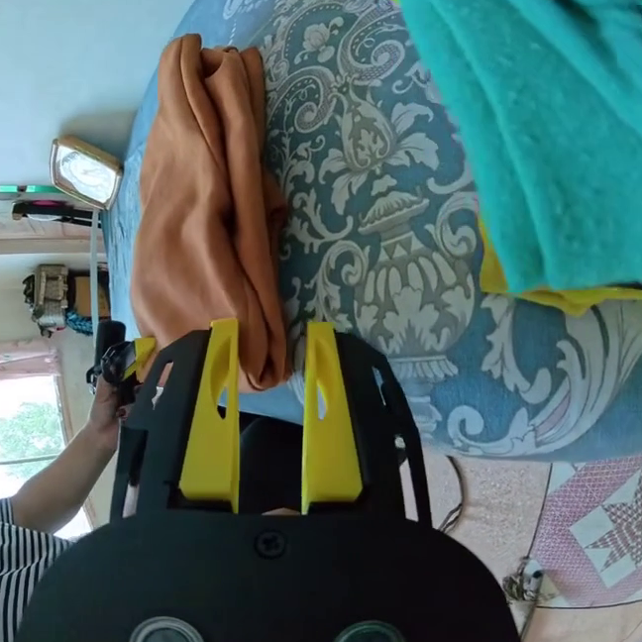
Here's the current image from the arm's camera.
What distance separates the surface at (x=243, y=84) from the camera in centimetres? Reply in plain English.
It's 25.8 centimeters away.
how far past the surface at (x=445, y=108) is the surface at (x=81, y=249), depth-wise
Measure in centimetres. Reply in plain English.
203.3 centimeters farther.
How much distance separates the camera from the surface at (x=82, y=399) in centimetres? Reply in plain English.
287.3 centimeters.
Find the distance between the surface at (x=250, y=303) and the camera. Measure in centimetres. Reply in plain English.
The surface at (x=250, y=303) sits about 24.6 centimeters away.
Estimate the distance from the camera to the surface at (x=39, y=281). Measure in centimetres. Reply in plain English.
200.9 centimeters or so.
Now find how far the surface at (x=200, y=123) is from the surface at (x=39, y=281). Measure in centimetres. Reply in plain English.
Roughly 342.9 centimeters in a straight line.
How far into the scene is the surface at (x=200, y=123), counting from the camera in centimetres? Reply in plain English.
Maybe 24.8 centimeters.
